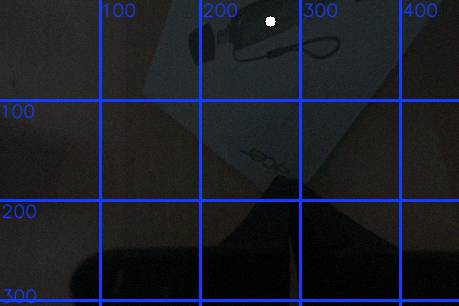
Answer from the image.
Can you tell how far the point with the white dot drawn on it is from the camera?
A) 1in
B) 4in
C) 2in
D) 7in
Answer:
B
